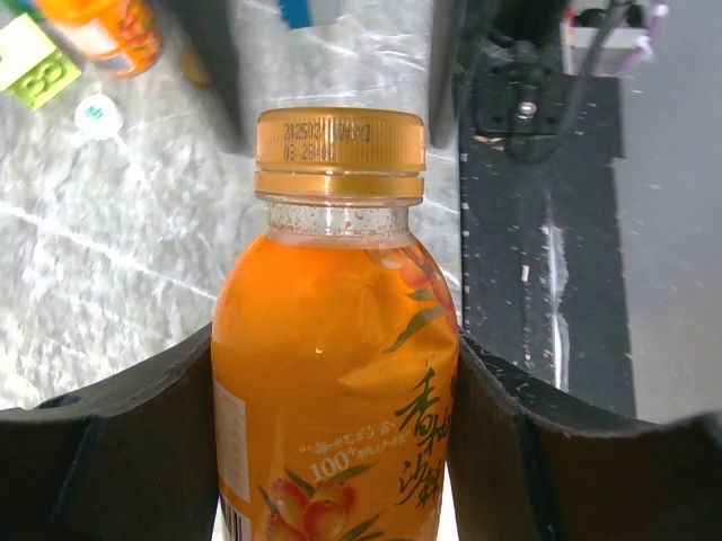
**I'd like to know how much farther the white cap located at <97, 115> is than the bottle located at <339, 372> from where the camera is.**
24.3cm.

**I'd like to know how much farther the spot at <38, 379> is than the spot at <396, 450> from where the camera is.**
26.5cm.

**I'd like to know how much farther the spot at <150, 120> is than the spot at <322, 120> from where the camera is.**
25.3cm.

